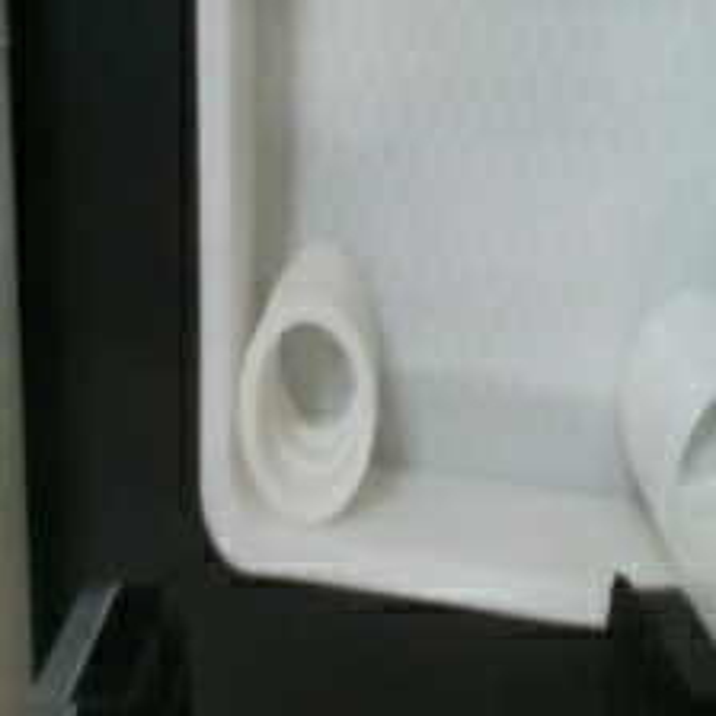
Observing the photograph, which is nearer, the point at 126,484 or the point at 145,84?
the point at 145,84

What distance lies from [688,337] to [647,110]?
35mm

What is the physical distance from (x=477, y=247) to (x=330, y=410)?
5.0cm

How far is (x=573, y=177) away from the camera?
13.6cm

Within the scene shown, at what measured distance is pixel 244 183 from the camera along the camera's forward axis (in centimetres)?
13.1

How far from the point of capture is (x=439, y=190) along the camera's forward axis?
0.453 feet

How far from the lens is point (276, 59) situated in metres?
0.13

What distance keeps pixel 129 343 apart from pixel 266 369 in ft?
0.16

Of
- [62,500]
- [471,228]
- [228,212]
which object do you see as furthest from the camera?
[62,500]

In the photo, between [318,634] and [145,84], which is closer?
[145,84]

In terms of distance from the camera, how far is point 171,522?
0.528 ft

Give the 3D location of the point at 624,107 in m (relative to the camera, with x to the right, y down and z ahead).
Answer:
(0.068, -0.036, 0.132)

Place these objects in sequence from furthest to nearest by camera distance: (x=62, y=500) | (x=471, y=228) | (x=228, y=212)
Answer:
(x=62, y=500), (x=471, y=228), (x=228, y=212)

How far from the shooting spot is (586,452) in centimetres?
15.1

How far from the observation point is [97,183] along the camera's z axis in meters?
0.14

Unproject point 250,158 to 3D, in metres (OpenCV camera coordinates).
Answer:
(-0.030, -0.029, 0.135)

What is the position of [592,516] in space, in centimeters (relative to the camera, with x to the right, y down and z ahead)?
(6.7, 2.7, 14.7)

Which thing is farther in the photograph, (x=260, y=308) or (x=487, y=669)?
(x=487, y=669)

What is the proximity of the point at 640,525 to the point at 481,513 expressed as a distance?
4.7cm

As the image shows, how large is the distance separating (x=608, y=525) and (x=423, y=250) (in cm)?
6.9

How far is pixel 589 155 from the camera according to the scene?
0.14 m

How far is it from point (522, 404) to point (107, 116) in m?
0.12

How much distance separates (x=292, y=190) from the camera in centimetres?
13.9
